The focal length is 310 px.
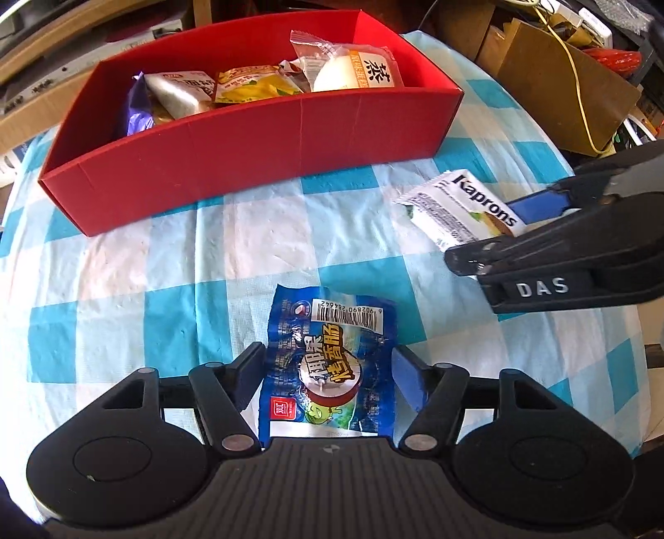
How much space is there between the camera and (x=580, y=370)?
0.173m

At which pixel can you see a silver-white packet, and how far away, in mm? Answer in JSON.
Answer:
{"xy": [179, 93], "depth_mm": 172}

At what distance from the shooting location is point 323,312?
0.152 m

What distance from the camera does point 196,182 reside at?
7.12 inches

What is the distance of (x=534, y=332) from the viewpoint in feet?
0.597

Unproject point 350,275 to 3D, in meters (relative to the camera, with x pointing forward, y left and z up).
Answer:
(0.186, -0.012, 0.002)

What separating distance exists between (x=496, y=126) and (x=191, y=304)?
0.324 meters

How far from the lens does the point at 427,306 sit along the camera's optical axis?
0.599ft

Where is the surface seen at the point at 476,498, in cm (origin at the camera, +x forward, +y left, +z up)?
(4.1, -2.6, -4.0)

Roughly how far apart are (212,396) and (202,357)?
0.087 meters

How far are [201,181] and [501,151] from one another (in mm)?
264

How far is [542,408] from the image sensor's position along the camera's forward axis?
0.071 meters

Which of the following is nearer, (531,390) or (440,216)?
(531,390)

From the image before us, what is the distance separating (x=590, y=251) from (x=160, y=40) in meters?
0.355

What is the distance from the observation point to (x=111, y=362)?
14.8 cm

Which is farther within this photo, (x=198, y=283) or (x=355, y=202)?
(x=355, y=202)

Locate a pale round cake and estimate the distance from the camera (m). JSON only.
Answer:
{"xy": [350, 71], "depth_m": 0.175}

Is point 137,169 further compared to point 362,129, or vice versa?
point 362,129

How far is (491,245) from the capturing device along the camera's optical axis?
13.2 cm

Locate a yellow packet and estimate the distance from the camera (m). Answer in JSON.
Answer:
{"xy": [253, 85], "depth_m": 0.199}
